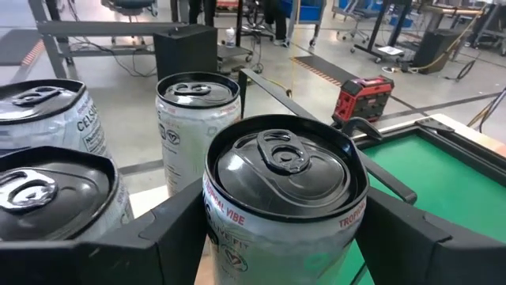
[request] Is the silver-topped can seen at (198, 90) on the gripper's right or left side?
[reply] left
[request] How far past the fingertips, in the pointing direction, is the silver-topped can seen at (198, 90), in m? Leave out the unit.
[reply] 0.074
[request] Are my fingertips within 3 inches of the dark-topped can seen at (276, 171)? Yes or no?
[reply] Yes
